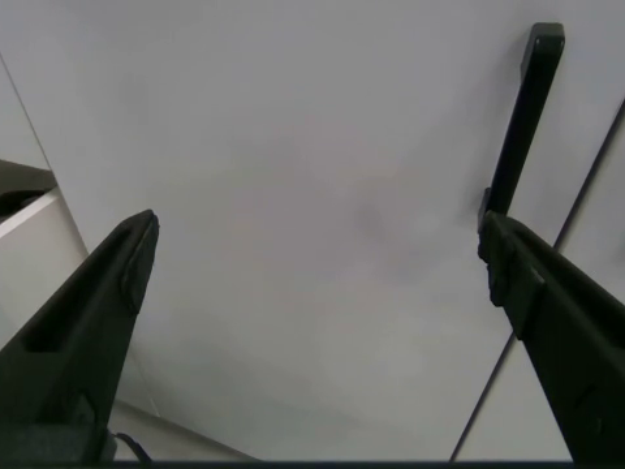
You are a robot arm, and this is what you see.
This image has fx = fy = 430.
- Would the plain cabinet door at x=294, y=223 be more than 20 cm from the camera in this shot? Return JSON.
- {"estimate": true}
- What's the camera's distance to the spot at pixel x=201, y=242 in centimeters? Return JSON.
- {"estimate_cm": 35.4}
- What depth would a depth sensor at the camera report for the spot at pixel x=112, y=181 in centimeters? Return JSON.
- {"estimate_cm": 34.5}
